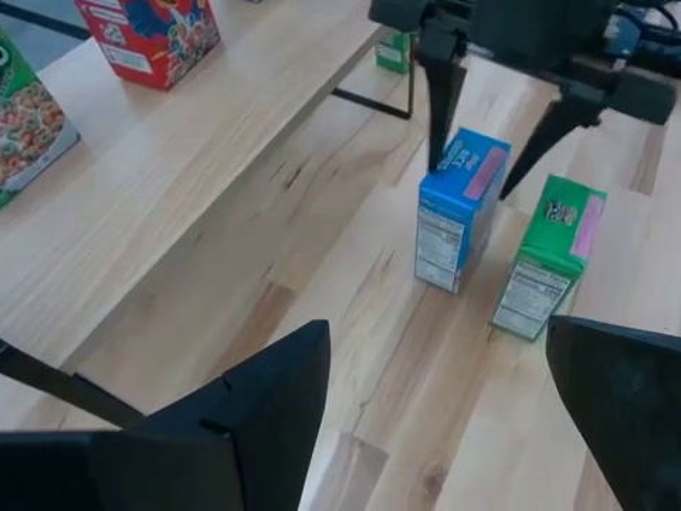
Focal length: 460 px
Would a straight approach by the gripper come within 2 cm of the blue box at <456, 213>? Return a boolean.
false
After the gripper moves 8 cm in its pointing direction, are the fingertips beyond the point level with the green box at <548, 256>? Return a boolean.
false
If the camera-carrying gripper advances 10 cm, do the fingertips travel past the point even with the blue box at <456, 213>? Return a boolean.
false
